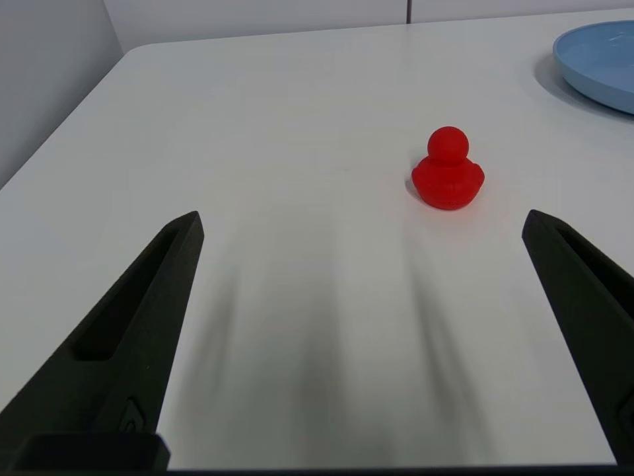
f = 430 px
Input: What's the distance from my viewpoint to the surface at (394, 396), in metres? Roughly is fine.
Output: About 0.19 metres.
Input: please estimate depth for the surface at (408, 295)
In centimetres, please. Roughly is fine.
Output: About 23 centimetres.
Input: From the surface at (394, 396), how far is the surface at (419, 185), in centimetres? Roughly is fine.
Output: About 14 centimetres.
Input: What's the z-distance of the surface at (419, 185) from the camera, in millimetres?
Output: About 276 millimetres.
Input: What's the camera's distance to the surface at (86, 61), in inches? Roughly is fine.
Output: About 20 inches.
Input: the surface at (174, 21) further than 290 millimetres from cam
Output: Yes.
